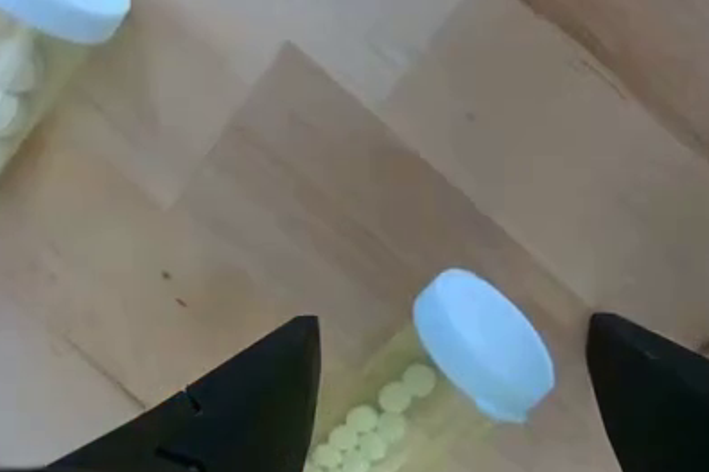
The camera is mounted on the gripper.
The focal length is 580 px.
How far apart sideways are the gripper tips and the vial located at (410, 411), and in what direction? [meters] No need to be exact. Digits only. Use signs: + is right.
-0.01
